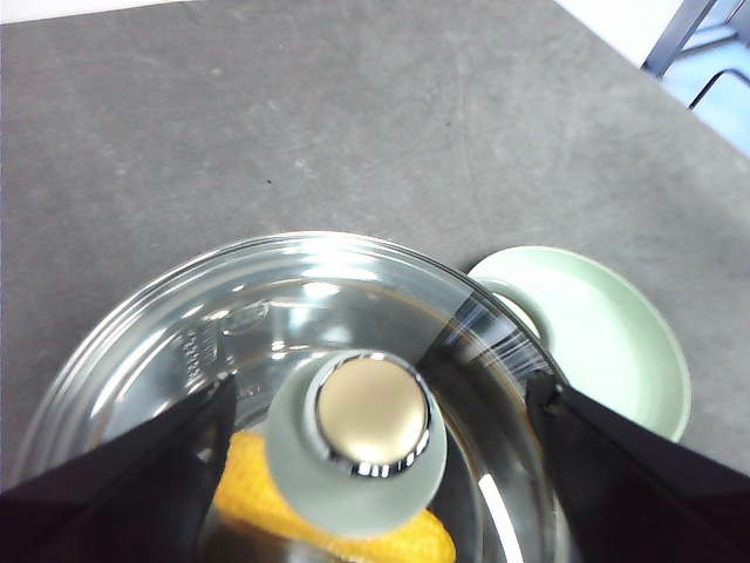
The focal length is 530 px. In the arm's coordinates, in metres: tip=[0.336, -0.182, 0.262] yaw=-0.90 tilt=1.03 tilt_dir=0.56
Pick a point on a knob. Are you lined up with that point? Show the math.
Knob: pixel (368, 440)
Going straight down, the gripper lands at: (343, 509)
Offset right in the picture ≈ 0.005 m
Offset up in the picture ≈ 0.015 m
Picture right, in the arm's axes = (cos(yaw), sin(yaw)) = (cos(-0.90), sin(-0.90)) = (0.622, -0.783)
Picture up, in the arm's axes = (-sin(yaw), cos(yaw)) = (0.783, 0.622)
Move = offset right * picture right + offset up * picture up = 0.005 * (0.622, -0.783) + 0.015 * (0.783, 0.622) = (0.015, 0.005) m
New position = tip + move = (0.336, -0.182) + (0.015, 0.005) = (0.351, -0.177) m
Distance to move = sqrt(0.015^2 + 0.005^2) = 0.016 m
Lined up (within 0.02 m)? 0.016 < 0.02, so yes
